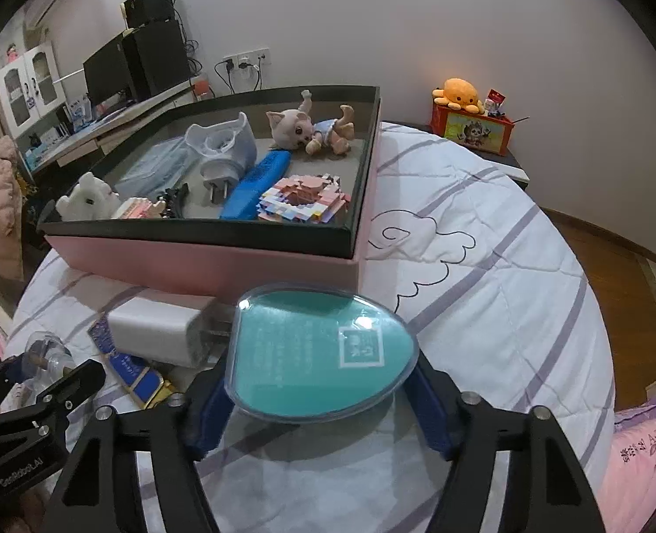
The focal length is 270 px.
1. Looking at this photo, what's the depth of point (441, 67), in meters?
approximately 0.849 meters
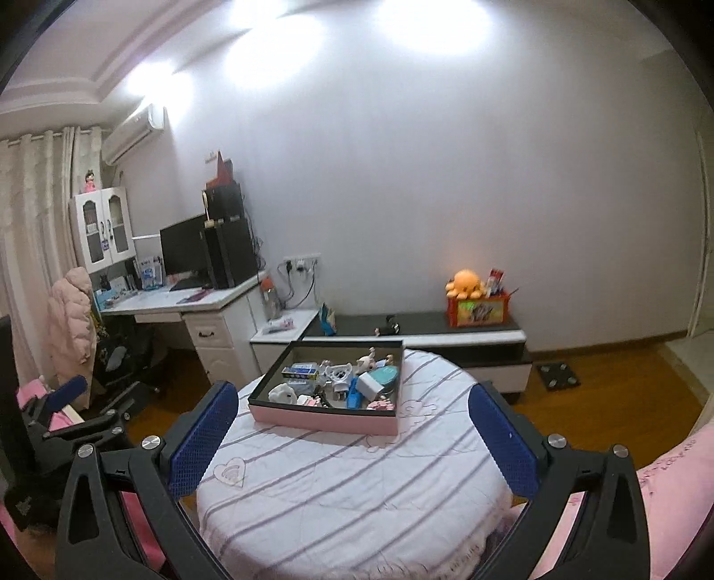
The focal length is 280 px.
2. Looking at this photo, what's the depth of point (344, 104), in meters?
approximately 1.245 meters
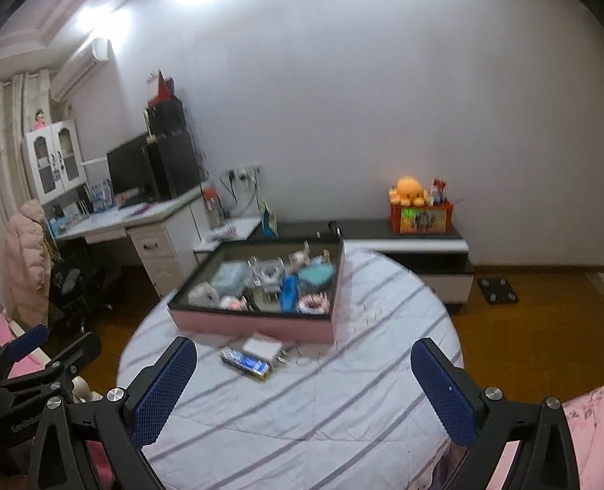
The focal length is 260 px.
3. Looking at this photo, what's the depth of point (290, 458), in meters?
approximately 0.199 meters
